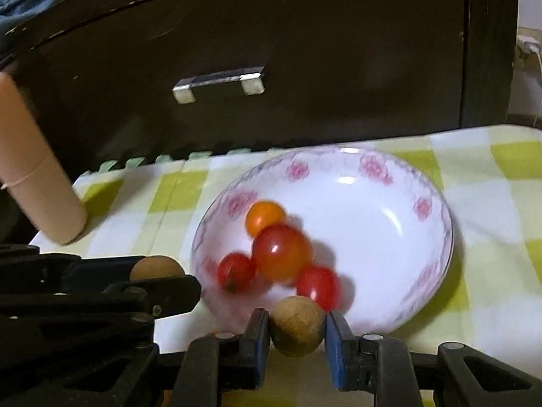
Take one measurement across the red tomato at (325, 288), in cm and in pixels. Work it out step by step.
Actual size ≈ 3.0 cm
Endpoints: (300, 273), (340, 297)
Size in the image = √((340 - 300)² + (297 - 273)²) = 47 px
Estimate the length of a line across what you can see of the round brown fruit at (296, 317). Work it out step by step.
Actual size ≈ 2.4 cm
Endpoints: (296, 296), (296, 356)
Size in the image = 356 - 296 = 60 px
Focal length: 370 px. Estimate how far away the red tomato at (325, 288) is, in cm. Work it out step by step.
Distance = focal length × actual size / size in the image = 370 × 3.0 / 47 = 23.6 cm
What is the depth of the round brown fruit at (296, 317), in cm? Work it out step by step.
Distance = focal length × actual size / size in the image = 370 × 2.4 / 60 = 14.8 cm
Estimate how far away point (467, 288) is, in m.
0.233
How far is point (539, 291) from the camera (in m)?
0.212
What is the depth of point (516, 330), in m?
0.202
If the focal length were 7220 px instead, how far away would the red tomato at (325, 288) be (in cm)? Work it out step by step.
Distance = focal length × actual size / size in the image = 7220 × 3.0 / 47 = 460.9 cm
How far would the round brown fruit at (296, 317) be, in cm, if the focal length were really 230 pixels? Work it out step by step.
Distance = focal length × actual size / size in the image = 230 × 2.4 / 60 = 9.2 cm
